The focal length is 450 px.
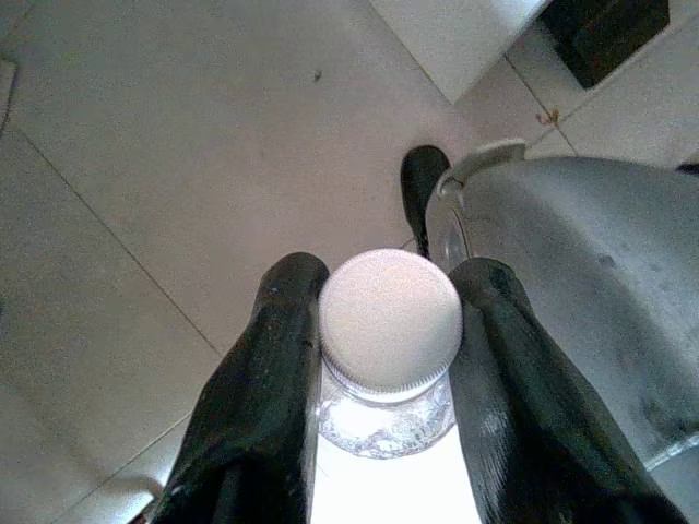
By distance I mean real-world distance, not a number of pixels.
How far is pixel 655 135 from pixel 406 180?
327 mm

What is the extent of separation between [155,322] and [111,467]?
249 millimetres

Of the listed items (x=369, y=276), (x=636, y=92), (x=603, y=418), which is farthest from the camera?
(x=636, y=92)

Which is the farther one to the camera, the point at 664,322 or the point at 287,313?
the point at 664,322

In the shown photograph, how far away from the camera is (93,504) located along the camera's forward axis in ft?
2.29

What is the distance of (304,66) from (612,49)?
0.38 metres

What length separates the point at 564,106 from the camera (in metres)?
0.58

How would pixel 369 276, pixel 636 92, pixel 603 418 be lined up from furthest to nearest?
pixel 636 92, pixel 369 276, pixel 603 418

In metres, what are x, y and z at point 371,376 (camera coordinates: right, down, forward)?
(0.003, 0.021, 0.081)

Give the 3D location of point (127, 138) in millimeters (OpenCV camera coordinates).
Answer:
(-311, -168, 612)

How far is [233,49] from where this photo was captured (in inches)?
23.18

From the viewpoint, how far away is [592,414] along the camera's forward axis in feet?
0.20

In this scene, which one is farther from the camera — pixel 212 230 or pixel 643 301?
pixel 212 230

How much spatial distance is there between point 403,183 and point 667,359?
1.678 feet

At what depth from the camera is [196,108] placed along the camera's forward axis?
1.973 ft

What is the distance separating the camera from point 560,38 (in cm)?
54.5

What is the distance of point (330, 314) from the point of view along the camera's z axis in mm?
85

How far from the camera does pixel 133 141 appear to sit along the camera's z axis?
612 mm

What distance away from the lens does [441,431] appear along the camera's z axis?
0.347 feet

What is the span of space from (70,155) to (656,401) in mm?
724

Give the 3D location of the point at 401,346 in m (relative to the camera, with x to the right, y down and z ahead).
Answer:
(0.009, 0.016, 0.082)

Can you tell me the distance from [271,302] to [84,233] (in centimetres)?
68.6

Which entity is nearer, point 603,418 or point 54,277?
point 603,418
